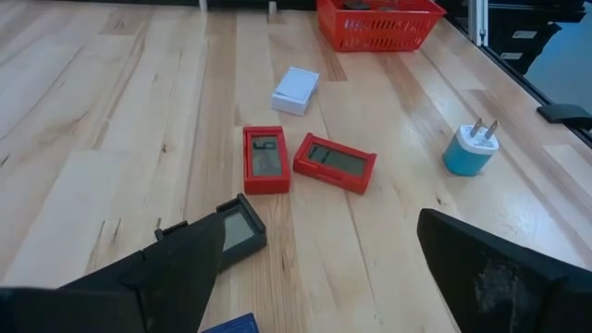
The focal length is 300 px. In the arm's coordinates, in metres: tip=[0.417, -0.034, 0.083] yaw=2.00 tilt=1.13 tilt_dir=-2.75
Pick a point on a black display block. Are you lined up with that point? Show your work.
Black display block: at (242, 228)
Going straight down, the gripper lands at: (304, 313)
Gap right in the picture ≈ -0.042 m
Gap up in the picture ≈ 0.048 m
Picture right, in the arm's axes = (cos(yaw), sin(yaw)) = (cos(2.00), sin(2.00)) = (-0.416, 0.909)
Picture up, in the arm's axes = (-sin(yaw), cos(yaw)) = (-0.909, -0.416)
Move = gap right × picture right + gap up × picture up = -0.042 × (-0.416, 0.909) + 0.048 × (-0.909, -0.416) = (-0.026, -0.058) m
Target = tip + move = (0.417, -0.034) + (-0.026, -0.058) = (0.391, -0.092) m
Length of the move = √((-0.026)² + (-0.058)²) = 0.064 m
Lined up (within 0.02 m)? 0.064 ≥ 0.02, so no
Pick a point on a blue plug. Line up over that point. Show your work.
Blue plug: at (470, 150)
Going straight down, the gripper lands at: (304, 313)
Gap right in the picture ≈ 0.136 m
Gap up in the picture ≈ 0.119 m
Picture right, in the arm's axes = (cos(yaw), sin(yaw)) = (cos(2.00), sin(2.00)) = (-0.416, 0.909)
Picture up, in the arm's axes = (-sin(yaw), cos(yaw)) = (-0.909, -0.416)
Move = gap right × picture right + gap up × picture up = 0.136 × (-0.416, 0.909) + 0.119 × (-0.909, -0.416) = (-0.165, 0.074) m
Target = tip + move = (0.417, -0.034) + (-0.165, 0.074) = (0.252, 0.040) m
Length of the move = √((-0.165)² + 0.074²) = 0.181 m
Lined up before moving (within 0.02 m)? 0.181 ≥ 0.02, so no
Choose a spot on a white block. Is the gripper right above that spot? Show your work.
White block: at (295, 90)
Going straight down, the gripper lands at: (304, 313)
Gap right in the picture ≈ -0.008 m
Gap up in the picture ≈ 0.208 m
Picture right, in the arm's axes = (cos(yaw), sin(yaw)) = (cos(2.00), sin(2.00)) = (-0.416, 0.909)
Picture up, in the arm's axes = (-sin(yaw), cos(yaw)) = (-0.909, -0.416)
Move = gap right × picture right + gap up × picture up = -0.008 × (-0.416, 0.909) + 0.208 × (-0.909, -0.416) = (-0.186, -0.094) m
Target = tip + move = (0.417, -0.034) + (-0.186, -0.094) = (0.231, -0.128) m
Length of the move = √((-0.186)² + (-0.094)²) = 0.208 m
Lined up (within 0.02 m)? 0.208 ≥ 0.02, so no
